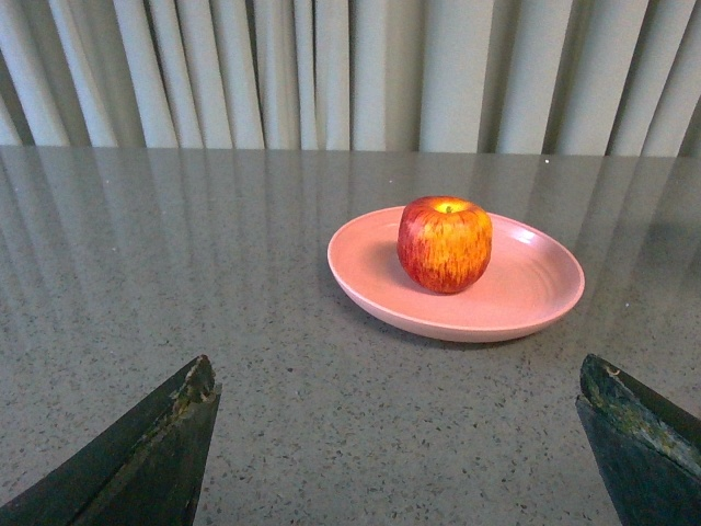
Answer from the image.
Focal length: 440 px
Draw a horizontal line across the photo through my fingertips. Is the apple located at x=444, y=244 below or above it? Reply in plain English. The apple located at x=444, y=244 appears above the fingertips in the photo.
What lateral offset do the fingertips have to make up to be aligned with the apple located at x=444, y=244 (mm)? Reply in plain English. The side offset from the fingertips to the apple located at x=444, y=244 works out to 56 millimeters right.
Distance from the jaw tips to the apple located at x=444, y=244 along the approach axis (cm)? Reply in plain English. Along the tool axis, the apple located at x=444, y=244 sits beyond the tool tip by 19.0 centimeters.
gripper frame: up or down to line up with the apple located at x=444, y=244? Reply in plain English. In the gripper's frame, pointing straight at the apple located at x=444, y=244 requires the gripper to move down.
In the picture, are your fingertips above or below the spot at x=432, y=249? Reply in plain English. The fingertips appear below the spot at x=432, y=249 in the picture.
